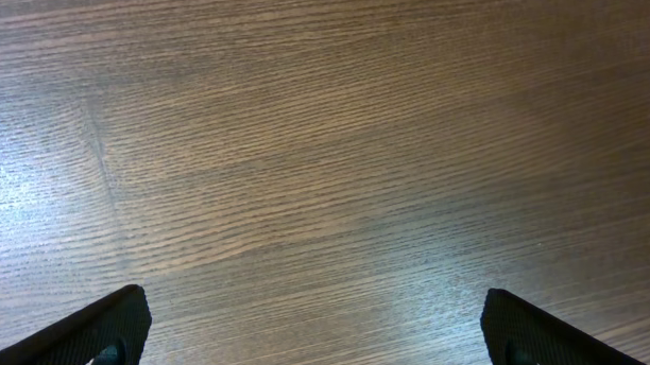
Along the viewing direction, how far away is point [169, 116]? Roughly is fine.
18 cm.
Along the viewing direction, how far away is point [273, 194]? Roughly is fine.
19 cm.
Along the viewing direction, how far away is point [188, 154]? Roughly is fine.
18 cm.
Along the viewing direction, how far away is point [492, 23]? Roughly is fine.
20 cm.
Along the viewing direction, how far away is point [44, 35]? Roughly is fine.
17 cm.
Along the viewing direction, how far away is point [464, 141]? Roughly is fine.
21 cm.
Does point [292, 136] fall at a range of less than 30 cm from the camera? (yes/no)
Yes.
